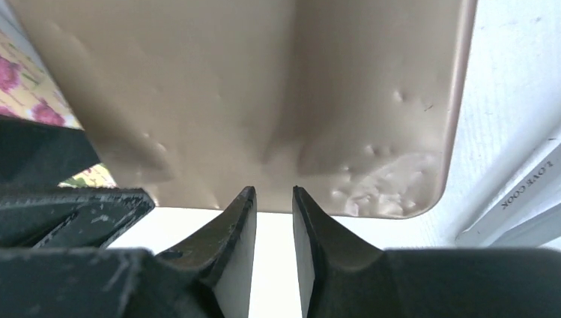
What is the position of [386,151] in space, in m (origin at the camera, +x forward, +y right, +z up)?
(0.139, 0.045, 0.003)

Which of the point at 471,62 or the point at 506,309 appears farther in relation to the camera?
the point at 471,62

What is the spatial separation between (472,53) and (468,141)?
5.5 cm

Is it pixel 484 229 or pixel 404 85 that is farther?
pixel 484 229

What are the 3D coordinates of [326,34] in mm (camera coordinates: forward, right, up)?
(117, 17, 46)

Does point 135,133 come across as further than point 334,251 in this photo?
Yes

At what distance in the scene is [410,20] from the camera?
0.108 metres

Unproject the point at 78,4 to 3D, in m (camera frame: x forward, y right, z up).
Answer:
(0.133, -0.085, 0.065)

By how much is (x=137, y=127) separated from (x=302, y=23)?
0.100 metres

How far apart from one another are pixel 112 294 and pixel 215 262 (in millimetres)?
36

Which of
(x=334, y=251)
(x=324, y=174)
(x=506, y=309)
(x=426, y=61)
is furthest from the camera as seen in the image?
(x=324, y=174)

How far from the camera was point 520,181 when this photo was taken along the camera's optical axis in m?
0.204

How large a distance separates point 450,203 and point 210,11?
0.652ft

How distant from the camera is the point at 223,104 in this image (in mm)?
147

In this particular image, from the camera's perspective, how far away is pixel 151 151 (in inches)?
6.79

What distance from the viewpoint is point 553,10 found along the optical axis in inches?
5.92

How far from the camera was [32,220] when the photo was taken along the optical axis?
13.6 cm

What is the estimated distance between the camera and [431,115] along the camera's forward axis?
0.126 metres

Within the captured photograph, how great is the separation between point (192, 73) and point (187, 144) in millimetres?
39

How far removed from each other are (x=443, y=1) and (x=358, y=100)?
4.4 cm

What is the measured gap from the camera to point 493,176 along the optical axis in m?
0.207

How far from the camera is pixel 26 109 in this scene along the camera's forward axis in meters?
0.263

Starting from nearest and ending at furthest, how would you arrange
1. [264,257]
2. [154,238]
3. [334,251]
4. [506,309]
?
[506,309] → [334,251] → [264,257] → [154,238]
